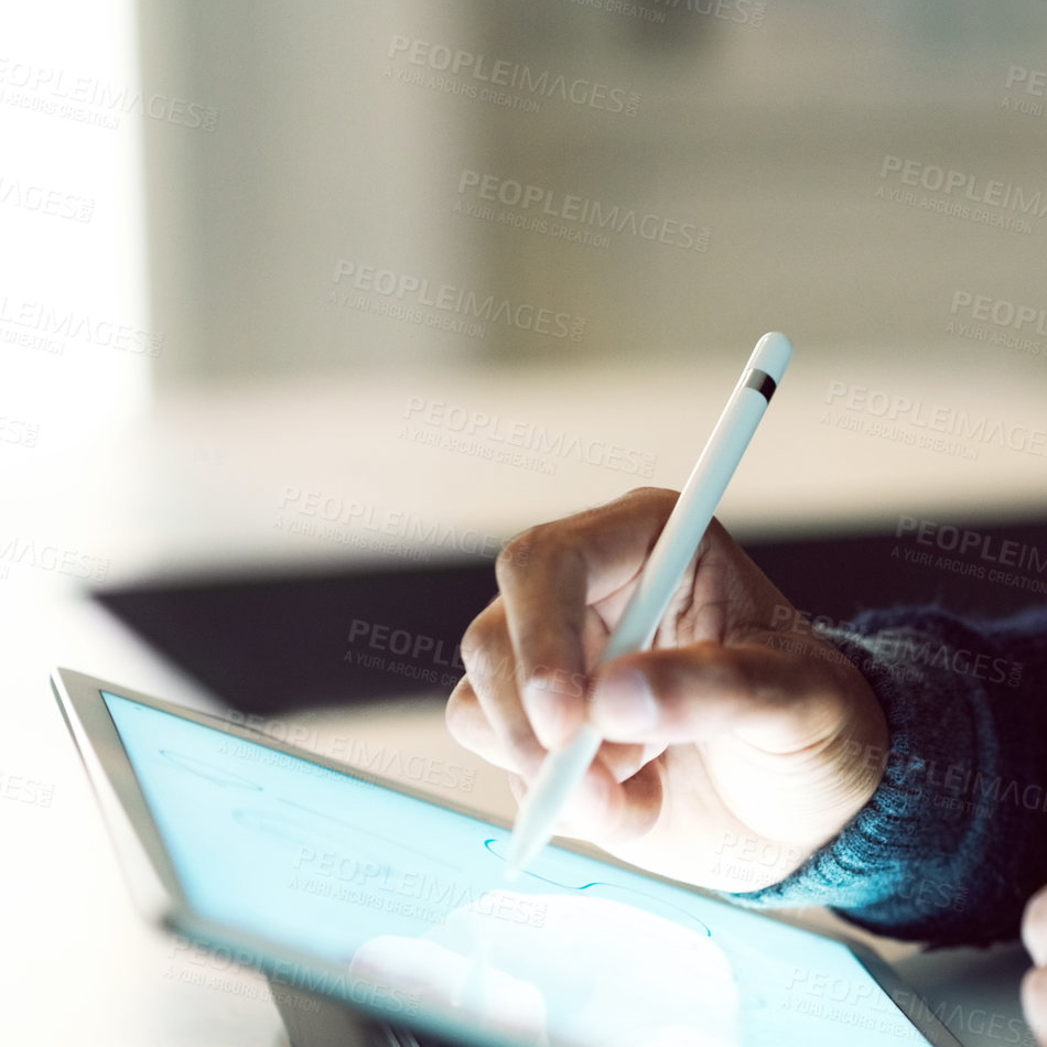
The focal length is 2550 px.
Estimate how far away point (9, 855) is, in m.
0.776
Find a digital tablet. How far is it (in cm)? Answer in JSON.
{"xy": [563, 967], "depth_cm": 60.7}
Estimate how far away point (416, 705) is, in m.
0.914
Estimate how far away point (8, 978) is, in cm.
69.6
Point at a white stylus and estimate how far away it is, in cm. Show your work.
Position in the image: (651, 589)
Edge pixels: (506, 875), (781, 335)
Span in pixels = √((781 - 506)² + (875 - 335)²) = 606 px
Real span ≈ 16.0 cm
Depth = focal length · real span / span in pixels = 2550 · 16.0 / 606 = 67.3 cm
